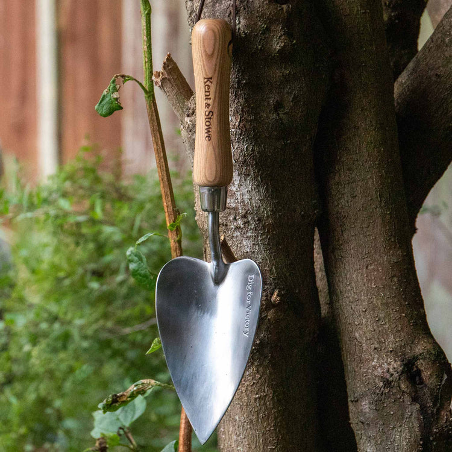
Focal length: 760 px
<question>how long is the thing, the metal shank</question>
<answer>7.1 cm</answer>
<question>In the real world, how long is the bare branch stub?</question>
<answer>5.4 cm</answer>
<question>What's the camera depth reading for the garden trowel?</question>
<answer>60.5 cm</answer>
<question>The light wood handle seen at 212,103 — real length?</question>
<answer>12.0 cm</answer>
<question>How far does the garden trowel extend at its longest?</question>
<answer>32.0 cm</answer>
